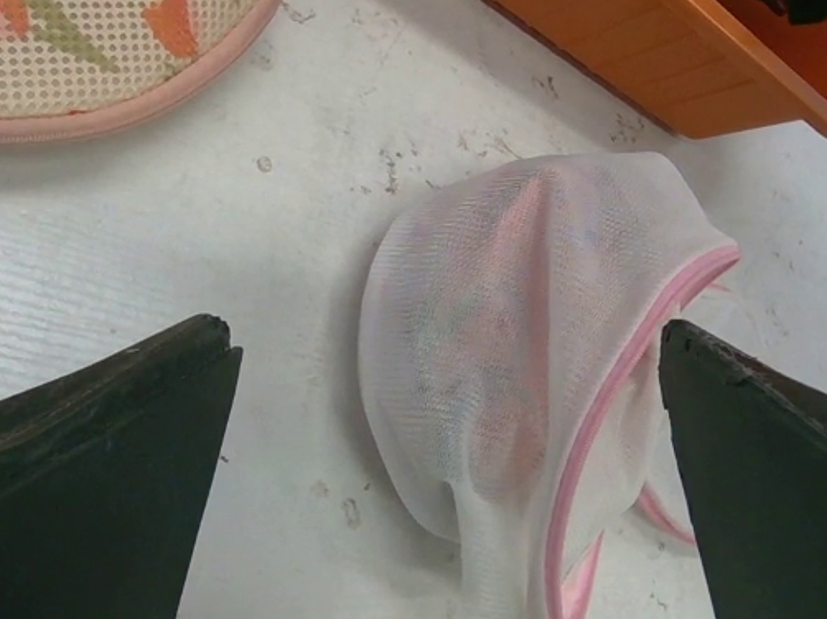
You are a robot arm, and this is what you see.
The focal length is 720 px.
Operator: gap between jaw tips and the bag at (514, 325)?
(1) 11.3 centimeters
(2) 21.6 centimeters
Robot: 1
